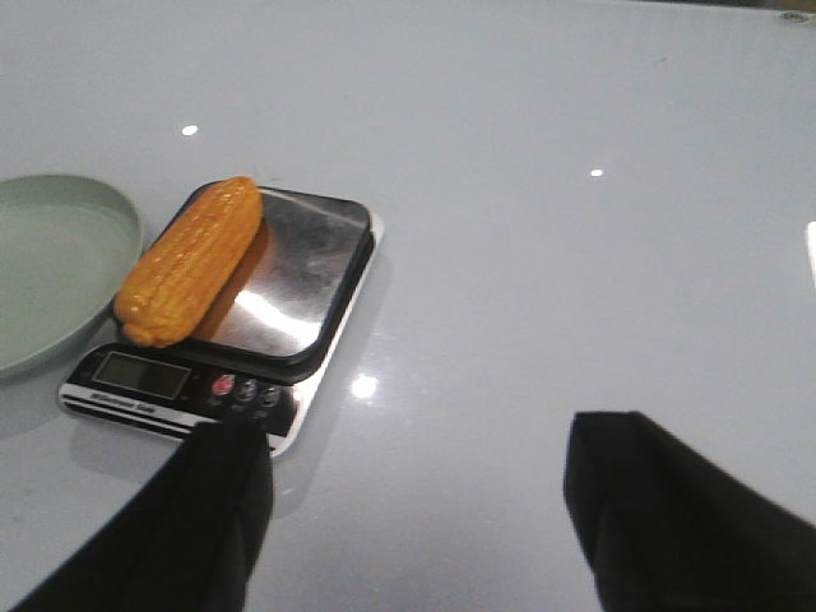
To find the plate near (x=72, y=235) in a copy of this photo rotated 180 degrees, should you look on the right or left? right
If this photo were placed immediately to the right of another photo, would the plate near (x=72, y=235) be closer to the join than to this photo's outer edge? yes
